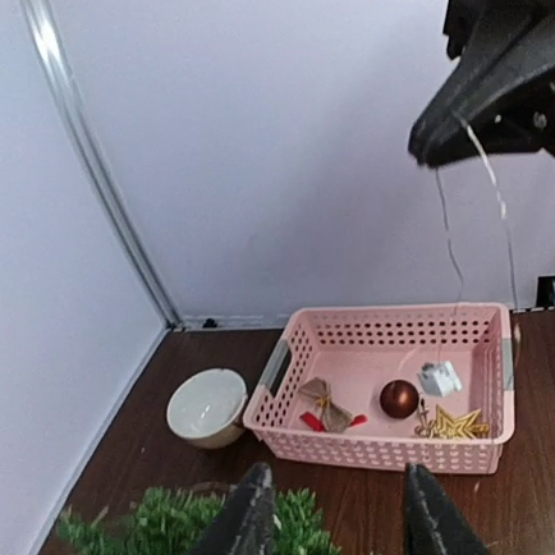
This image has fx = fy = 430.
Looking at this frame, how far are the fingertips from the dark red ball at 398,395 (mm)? approximately 418 mm
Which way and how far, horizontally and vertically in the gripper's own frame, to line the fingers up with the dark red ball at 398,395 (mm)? 71 mm right and 260 mm down
